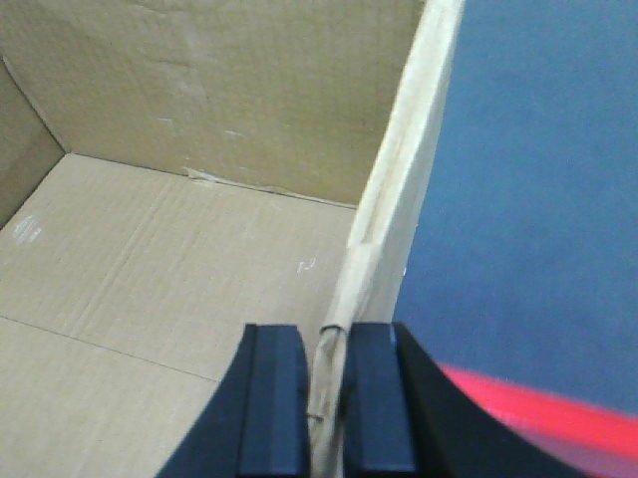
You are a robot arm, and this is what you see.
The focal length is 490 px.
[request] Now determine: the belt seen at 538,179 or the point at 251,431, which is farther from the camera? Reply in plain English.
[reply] The farther one is the belt seen at 538,179.
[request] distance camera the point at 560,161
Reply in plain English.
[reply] It's about 0.563 metres away.
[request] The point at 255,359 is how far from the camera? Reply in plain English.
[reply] It's roughly 0.094 metres from the lens.
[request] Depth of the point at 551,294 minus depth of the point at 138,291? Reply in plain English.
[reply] by 0.133 metres
